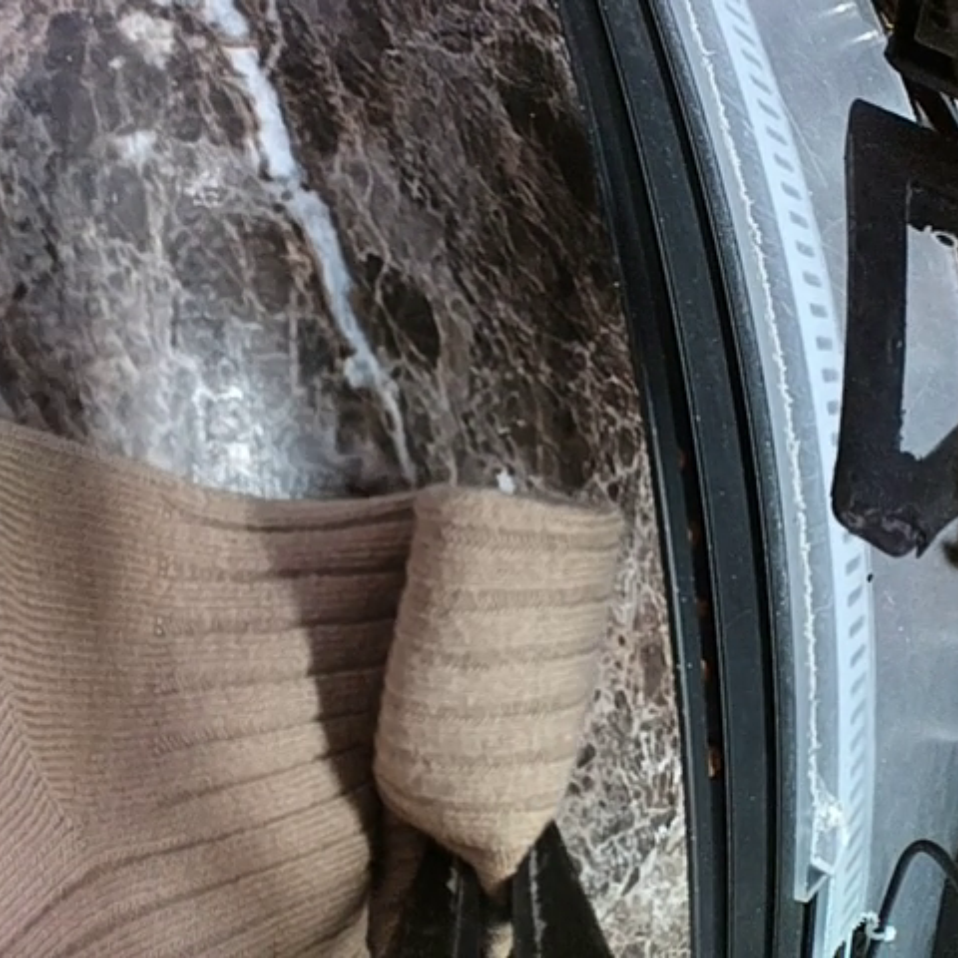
the ribbed fabric at x=122, y=663 left/right of gripper = left
tool-frame up/down offset to the ribbed fabric at x=122, y=663 (millimetres; positive means down) = -38
